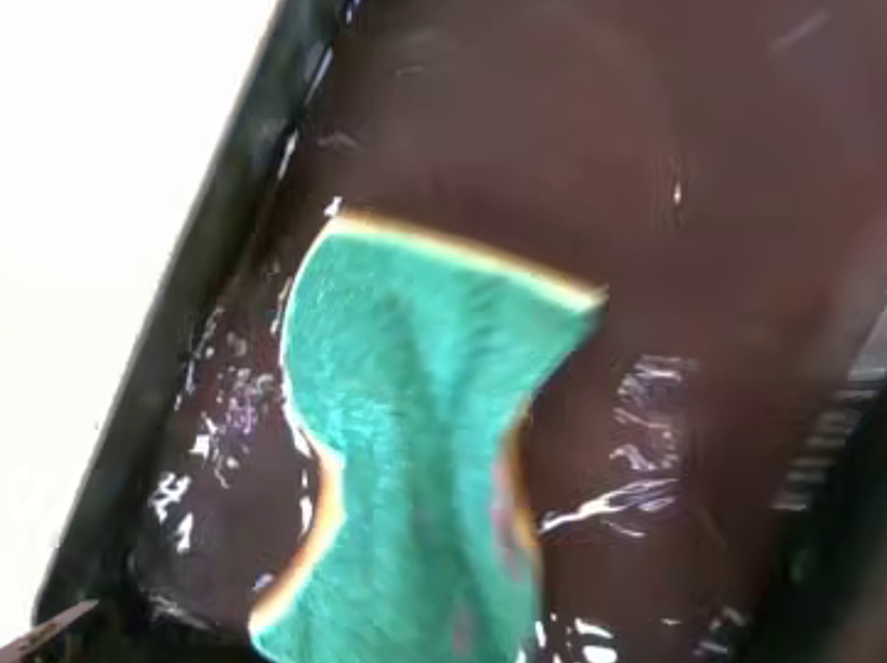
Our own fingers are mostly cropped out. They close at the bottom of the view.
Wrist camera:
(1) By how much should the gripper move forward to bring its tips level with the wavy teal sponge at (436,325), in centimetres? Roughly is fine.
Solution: 10
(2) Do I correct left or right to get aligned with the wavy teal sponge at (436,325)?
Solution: left
